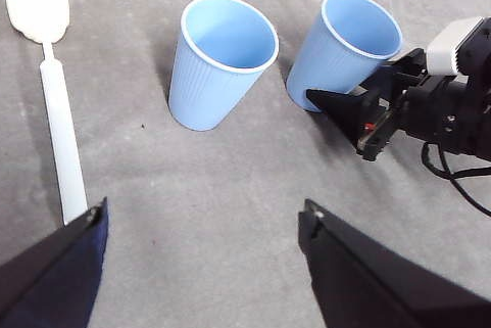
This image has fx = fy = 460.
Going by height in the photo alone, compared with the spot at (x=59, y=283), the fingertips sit higher.
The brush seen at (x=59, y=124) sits 290 millimeters from the gripper's fingertips.
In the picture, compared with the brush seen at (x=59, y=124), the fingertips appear lower.
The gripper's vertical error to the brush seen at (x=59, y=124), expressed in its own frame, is 65 millimeters down.
